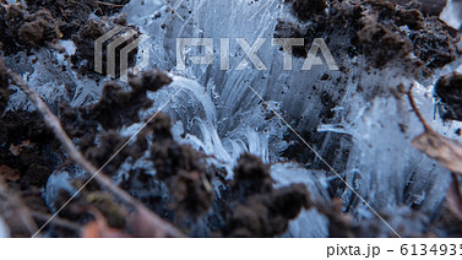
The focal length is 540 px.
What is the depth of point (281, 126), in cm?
18.7
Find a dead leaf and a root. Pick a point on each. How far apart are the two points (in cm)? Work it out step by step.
Dead leaf: at (101, 228), depth ≈ 14.2 cm
Root: at (131, 205), depth ≈ 14.9 cm
Difference across the image ≈ 0.8 cm
Depth difference = 14.9 - 14.2 = 0.7 cm
Distance = √(difference across the image² + depth difference²) = √(0.8² + 0.7²) = 1.1 cm
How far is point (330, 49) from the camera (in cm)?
18.3
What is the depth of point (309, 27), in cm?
18.2
